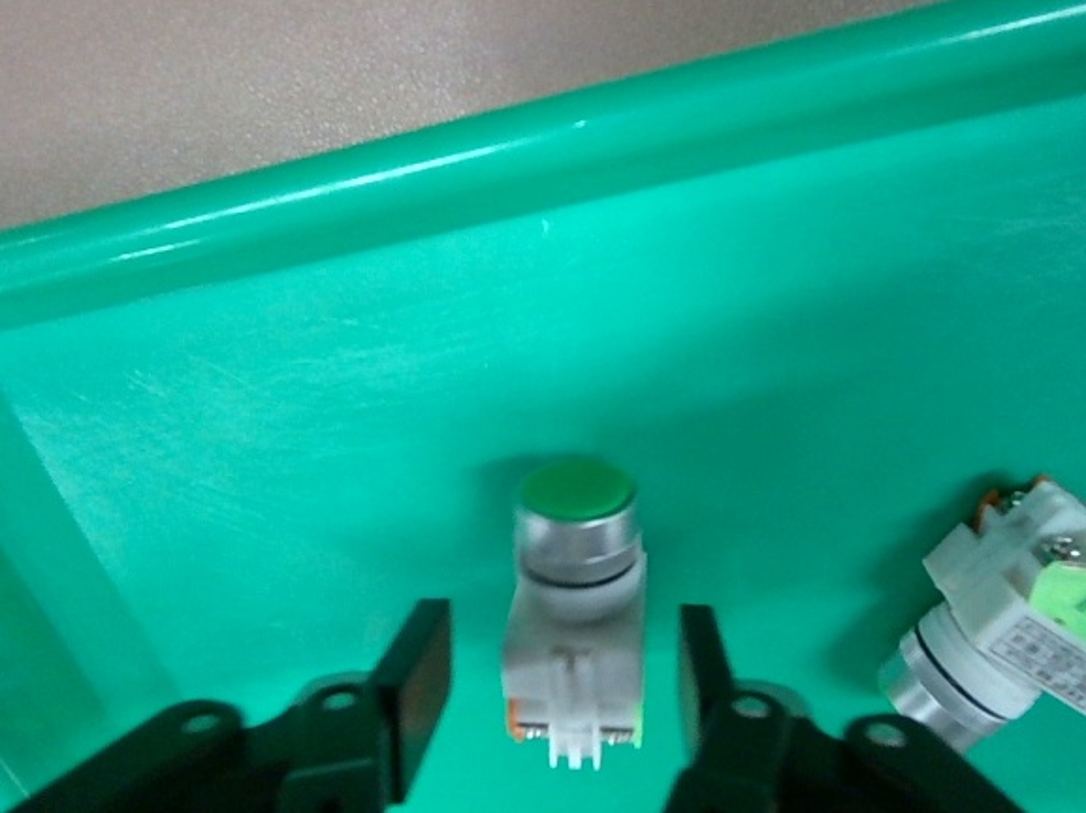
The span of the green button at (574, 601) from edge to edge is 3 centimeters.
